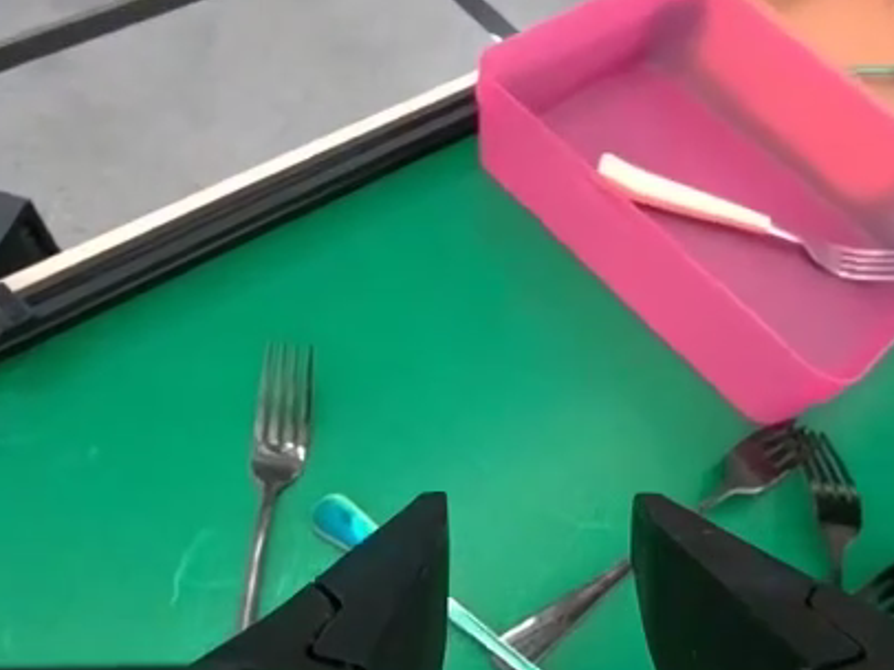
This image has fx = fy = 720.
Q1. From the camera's view, is it false that the thin dark fork at (285, 380) is to the right of the gripper?
A1. yes

Q2. To approach the thin dark fork at (285, 380) from the side facing the tan-handled fork at (888, 265), do I come in from the left or right, in the camera view?
A2. right

Q3. Starting from the middle of the photo, should the arm slide left or right to avoid the tan-handled fork at (888, 265)?
A3. left

Q4. Turn the image a quarter turn counterclockwise. Which of the tan-handled fork at (888, 265) or the thin dark fork at (285, 380) would then be further left?
A4. the tan-handled fork

